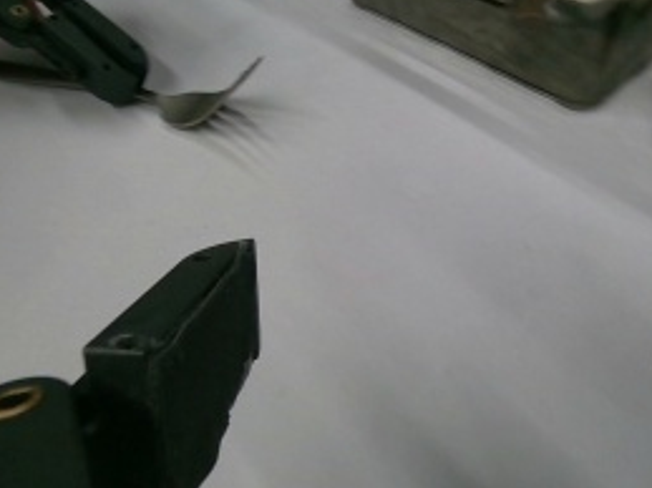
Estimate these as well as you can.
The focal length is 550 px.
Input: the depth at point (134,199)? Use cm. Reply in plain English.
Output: Somewhere near 22.3 cm.
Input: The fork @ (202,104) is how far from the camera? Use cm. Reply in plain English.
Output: It's about 24.7 cm away.
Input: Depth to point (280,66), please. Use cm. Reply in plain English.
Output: The camera is 25.9 cm from point (280,66).
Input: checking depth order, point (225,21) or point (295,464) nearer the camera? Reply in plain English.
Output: That would be point (295,464).
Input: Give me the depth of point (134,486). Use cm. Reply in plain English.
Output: Point (134,486) sits about 6.8 cm away.
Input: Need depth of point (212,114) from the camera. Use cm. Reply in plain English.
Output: 24.5 cm.
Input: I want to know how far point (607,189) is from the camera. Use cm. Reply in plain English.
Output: Estimated at 16.8 cm.
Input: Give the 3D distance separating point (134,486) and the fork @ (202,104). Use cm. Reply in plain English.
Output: That's roughly 20.3 cm.
